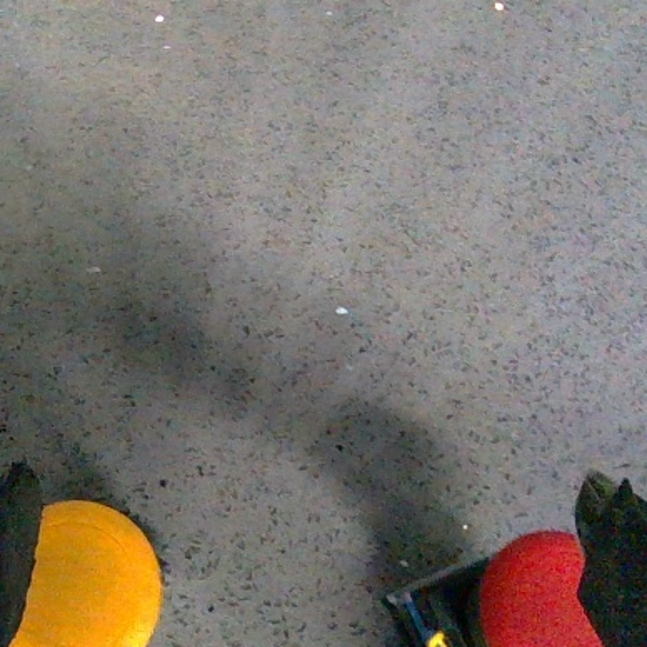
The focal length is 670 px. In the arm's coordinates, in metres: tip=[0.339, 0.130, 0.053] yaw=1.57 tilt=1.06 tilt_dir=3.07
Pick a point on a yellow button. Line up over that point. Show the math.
Yellow button: pixel (95, 594)
Spot straight below the gripper: (214, 617)
Error right in the image ≈ -0.033 m
Error up in the image ≈ -0.006 m, ignoring height (the point only appears above the landing spot because of the viewpoint)
Image right, in the arm's axes = (cos(yaw), sin(yaw)) = (cos(1.57), sin(1.57)) = (0.001, 1.000)
Image up, in the arm's axes = (-sin(yaw), cos(yaw)) = (-1.000, 0.001)
Move = error right × image right + error up × image up = -0.033 × (0.001, 1.000) + (-0.006) × (-1.000, 0.001) = (0.006, -0.033) m
New position = tip + move = (0.339, 0.130) + (0.006, -0.033) = (0.345, 0.097) m
Distance to move = √(0.006² + (-0.033)²) = 0.034 m
Lined up before moving (within 0.02 m)? 0.034 ≥ 0.02, so no
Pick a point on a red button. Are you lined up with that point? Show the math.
Red button: pixel (542, 641)
Spot straight below the gripper: (214, 617)
Error right in the image ≈ 0.065 m
Error up in the image ≈ -0.013 m
Image right, in the arm's axes = (cos(yaw), sin(yaw)) = (cos(1.57), sin(1.57)) = (0.001, 1.000)
Image up, in the arm's axes = (-sin(yaw), cos(yaw)) = (-1.000, 0.001)
Move = error right × image right + error up × image up = 0.065 × (0.001, 1.000) + (-0.013) × (-1.000, 0.001) = (0.013, 0.065) m
New position = tip + move = (0.339, 0.130) + (0.013, 0.065) = (0.352, 0.195) m
Distance to move = √(0.013² + 0.065²) = 0.066 m
Lined up (within 0.02 m)? 0.066 ≥ 0.02, so no
